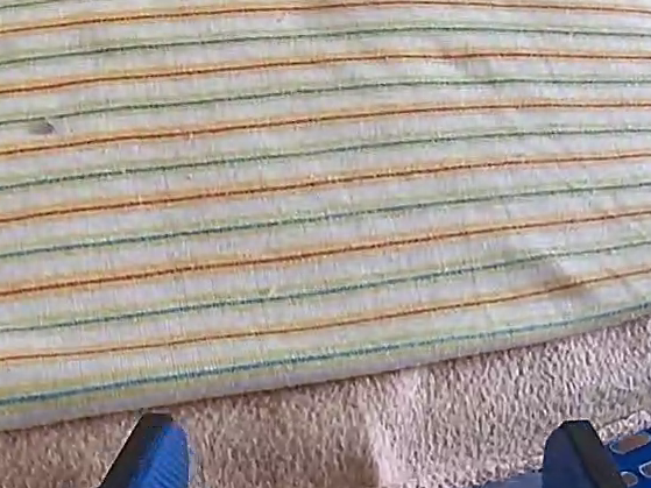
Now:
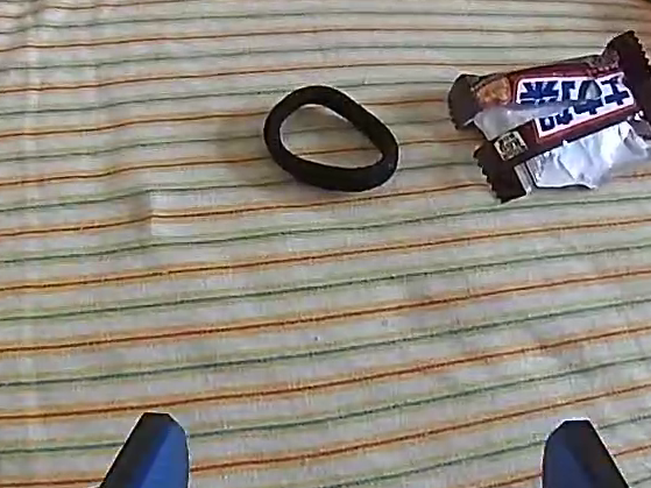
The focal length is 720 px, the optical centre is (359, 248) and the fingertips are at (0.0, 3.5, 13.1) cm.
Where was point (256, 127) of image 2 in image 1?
out of view
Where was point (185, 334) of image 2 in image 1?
[80, 23]
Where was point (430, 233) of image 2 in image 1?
out of view
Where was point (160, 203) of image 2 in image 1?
out of view
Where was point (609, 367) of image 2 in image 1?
[518, 82]
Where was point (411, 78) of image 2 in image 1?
out of view
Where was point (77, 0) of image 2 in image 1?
out of view
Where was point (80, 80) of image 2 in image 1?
out of view
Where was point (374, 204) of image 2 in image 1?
out of view
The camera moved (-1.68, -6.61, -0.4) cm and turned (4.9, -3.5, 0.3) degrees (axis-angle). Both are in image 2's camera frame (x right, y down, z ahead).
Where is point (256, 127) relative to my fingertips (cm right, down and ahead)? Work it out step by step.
Same point in image 1: out of view, so can't triangulate
Depth ~ 22.2 cm
Right of the camera = (x - centre x) * depth / focal length = (256 - 359) * 22.2 / 720 = -3.2 cm
Down from the camera = (y - centre y) * depth / focal length = (127 - 248) * 22.2 / 720 = -3.7 cm
From the fingertips = (right, down, depth) - fingertips = (-3.2, -3.7, 22.2) - (0.0, 3.5, 13.1) = (-3.2, -7.2, 9.1) cm
Between the fingers? no
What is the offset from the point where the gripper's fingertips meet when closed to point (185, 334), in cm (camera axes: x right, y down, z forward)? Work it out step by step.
Same point in image 1: (80, 23)
Lens distortion: too large to triangulate
Depth ~ 18.5 cm
Right of the camera ~ -4.6 cm
Down from the camera ~ 2.3 cm
From the fingertips = (right, down, depth) - fingertips = (-4.6, 2.3, 18.5) - (0.0, 3.5, 13.1) = (-4.6, -1.2, 5.4) cm
Between the fingers? no
